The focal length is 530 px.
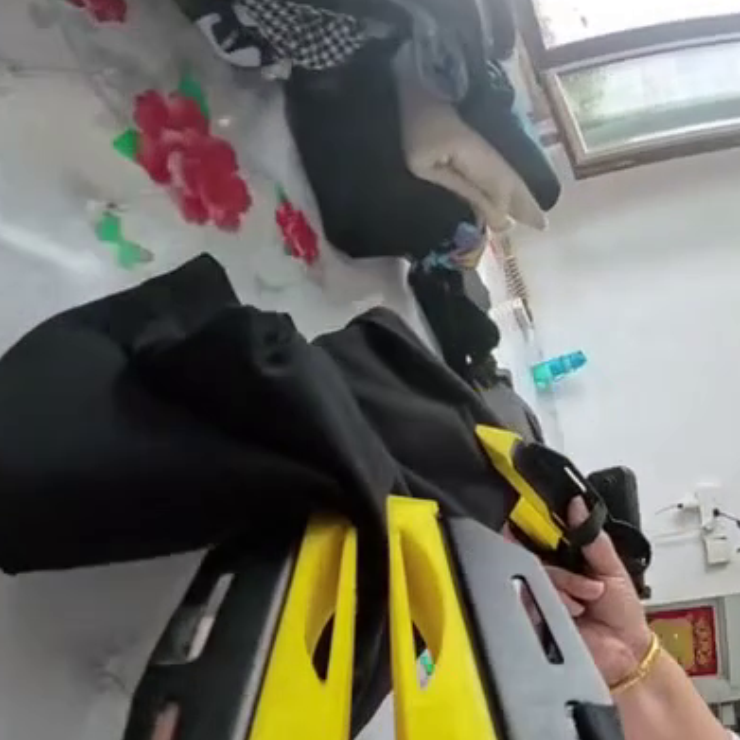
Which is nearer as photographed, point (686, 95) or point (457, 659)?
point (457, 659)

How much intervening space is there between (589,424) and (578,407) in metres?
0.092

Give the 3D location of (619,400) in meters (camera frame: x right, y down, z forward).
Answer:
(1.082, 0.096, 2.172)

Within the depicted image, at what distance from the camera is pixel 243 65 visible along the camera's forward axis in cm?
56.5

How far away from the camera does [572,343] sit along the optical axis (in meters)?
2.321

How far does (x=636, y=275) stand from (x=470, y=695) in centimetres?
248.0

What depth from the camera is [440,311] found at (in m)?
0.952

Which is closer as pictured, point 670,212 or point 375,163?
point 375,163

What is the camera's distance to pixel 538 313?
2418mm

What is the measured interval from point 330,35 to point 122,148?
0.872ft

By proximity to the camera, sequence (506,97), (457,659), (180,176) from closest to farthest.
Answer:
(457,659) < (180,176) < (506,97)

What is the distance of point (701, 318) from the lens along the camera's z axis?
2.045 m

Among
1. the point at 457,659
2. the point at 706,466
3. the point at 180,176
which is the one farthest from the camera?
the point at 706,466

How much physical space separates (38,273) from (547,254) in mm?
2419

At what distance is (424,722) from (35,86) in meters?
0.419

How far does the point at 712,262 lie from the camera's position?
6.713 ft

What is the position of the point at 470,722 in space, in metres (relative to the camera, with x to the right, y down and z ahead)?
(0.014, 0.049, 0.063)

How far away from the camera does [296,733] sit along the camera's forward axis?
61 mm

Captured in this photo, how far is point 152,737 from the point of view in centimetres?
6.0

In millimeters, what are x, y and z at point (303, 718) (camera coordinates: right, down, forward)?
(-10, 48, 63)

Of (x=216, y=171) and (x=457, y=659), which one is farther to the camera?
(x=216, y=171)

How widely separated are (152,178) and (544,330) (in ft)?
7.264

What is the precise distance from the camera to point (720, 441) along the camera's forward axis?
1920mm
